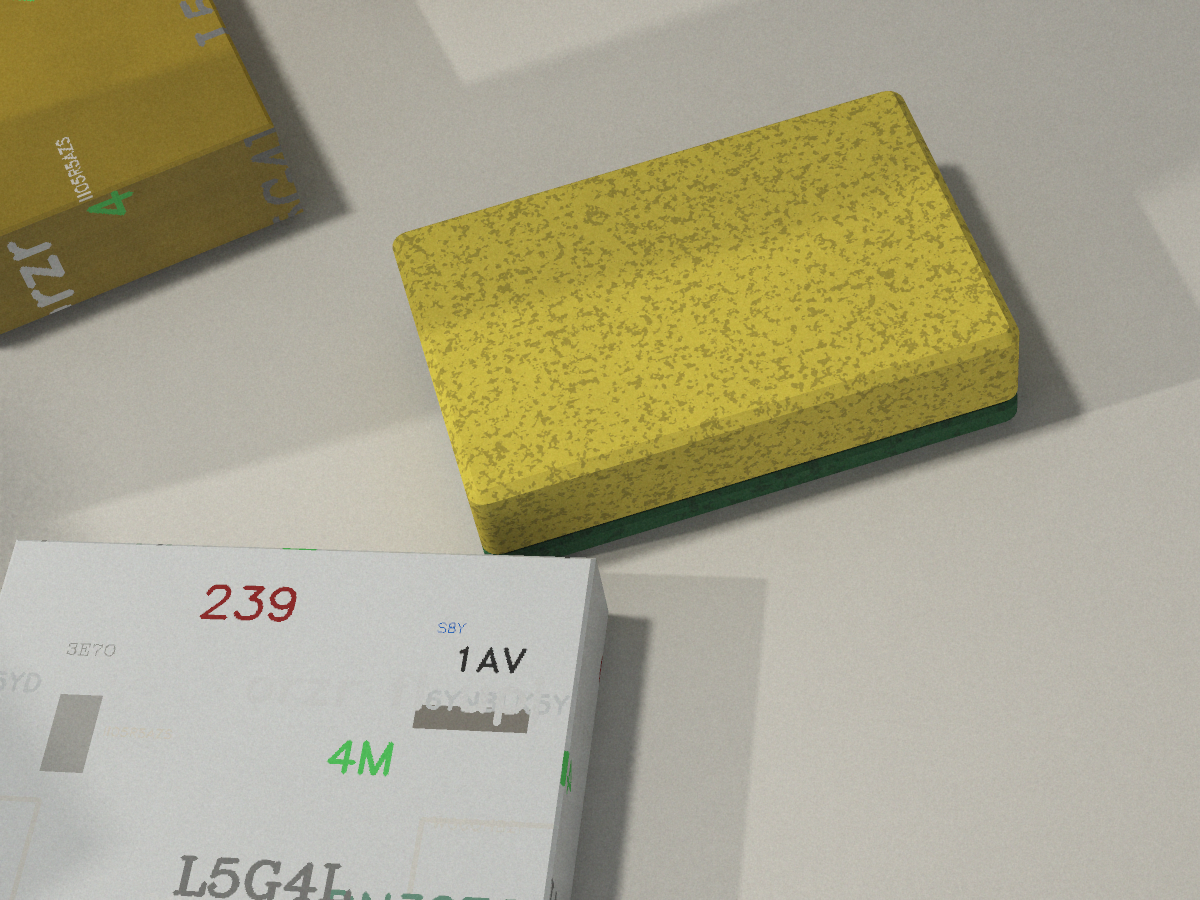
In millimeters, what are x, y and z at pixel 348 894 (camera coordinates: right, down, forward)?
(-43, 76, 409)

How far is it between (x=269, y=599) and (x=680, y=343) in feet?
0.303

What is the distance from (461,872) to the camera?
40.8cm

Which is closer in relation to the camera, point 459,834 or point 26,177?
point 459,834

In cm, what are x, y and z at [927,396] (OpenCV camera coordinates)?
(6.3, -1.0, 45.8)

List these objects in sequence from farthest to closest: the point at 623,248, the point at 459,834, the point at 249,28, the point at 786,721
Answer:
the point at 249,28
the point at 623,248
the point at 786,721
the point at 459,834

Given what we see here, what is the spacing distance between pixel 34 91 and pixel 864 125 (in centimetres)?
17.9

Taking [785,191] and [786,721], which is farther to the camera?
[785,191]

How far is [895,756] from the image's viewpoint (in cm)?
43.4

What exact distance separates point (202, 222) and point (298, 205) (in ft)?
0.071

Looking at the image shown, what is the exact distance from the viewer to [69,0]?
532mm

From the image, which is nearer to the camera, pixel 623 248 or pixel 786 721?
pixel 786 721

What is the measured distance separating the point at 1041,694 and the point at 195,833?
15.5 centimetres

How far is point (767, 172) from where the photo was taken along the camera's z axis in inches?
18.99

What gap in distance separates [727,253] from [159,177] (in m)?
0.122

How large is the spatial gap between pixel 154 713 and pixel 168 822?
0.075 feet

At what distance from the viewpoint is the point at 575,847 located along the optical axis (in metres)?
0.428

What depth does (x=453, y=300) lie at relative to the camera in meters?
0.473

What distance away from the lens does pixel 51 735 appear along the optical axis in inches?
17.10

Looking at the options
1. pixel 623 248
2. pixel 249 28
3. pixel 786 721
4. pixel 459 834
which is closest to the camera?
pixel 459 834

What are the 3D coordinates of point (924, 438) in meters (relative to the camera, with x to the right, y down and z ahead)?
(0.064, -0.002, 0.469)

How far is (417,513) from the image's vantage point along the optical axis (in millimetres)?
478

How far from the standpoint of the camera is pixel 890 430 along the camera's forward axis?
463mm
